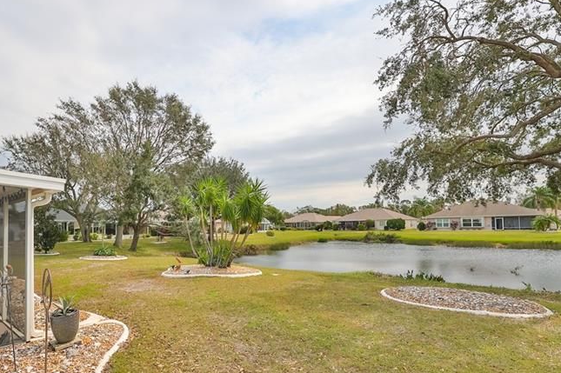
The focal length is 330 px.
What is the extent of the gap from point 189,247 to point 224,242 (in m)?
11.6

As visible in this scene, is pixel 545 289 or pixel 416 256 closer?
pixel 545 289

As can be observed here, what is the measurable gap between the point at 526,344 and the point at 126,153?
784 inches

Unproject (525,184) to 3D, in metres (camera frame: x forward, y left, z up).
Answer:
(10.93, -6.80, -0.06)

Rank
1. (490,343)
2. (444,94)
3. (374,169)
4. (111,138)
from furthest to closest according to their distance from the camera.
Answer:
(111,138) → (374,169) → (444,94) → (490,343)

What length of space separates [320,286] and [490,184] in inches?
229

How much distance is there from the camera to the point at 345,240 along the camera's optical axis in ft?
113

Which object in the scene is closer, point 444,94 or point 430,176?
point 444,94

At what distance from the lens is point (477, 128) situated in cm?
935

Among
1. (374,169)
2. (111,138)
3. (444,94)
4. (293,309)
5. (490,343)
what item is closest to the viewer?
(490,343)

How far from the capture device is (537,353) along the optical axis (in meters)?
4.50

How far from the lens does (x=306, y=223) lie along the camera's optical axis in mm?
53018

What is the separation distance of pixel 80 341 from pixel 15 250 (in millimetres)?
1695

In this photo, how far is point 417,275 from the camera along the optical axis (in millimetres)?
12888

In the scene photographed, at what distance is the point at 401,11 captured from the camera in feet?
28.0

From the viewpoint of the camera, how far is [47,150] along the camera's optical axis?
18.3m

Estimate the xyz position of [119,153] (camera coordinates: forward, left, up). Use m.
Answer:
(18.79, 10.00, 2.03)

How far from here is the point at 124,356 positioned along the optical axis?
11.2 feet

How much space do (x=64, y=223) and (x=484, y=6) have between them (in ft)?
115

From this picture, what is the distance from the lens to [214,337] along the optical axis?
4.24m

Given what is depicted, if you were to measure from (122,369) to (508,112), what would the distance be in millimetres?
9786

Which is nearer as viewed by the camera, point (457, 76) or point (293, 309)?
point (293, 309)

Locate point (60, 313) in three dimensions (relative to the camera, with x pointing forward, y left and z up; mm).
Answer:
(3427, 2700, -1554)
